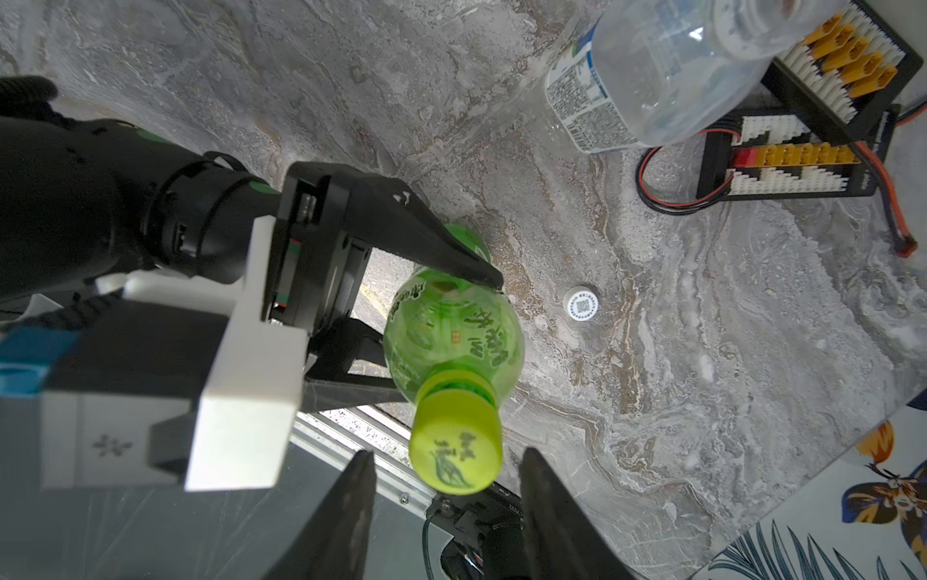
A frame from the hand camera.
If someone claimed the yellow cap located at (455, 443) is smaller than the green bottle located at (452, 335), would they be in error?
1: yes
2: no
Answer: 2: no
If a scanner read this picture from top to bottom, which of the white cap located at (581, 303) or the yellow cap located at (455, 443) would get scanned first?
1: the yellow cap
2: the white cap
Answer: 2: the white cap
